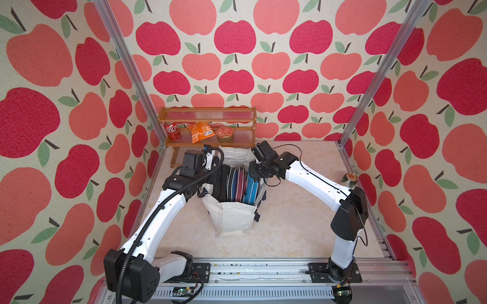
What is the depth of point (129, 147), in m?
0.902
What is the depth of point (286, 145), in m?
0.750
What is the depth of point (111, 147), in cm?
76.9
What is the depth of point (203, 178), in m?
0.547
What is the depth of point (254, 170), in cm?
75.8
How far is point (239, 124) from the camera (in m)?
1.178
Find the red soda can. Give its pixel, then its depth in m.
(172, 130), 0.961 m
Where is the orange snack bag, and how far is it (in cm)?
(200, 131), 100.6 cm
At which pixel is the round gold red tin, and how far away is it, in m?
(224, 134), 1.006 m
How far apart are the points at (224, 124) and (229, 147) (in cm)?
39.3
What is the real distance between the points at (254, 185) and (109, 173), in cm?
59.8
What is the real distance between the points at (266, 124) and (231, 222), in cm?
65.9
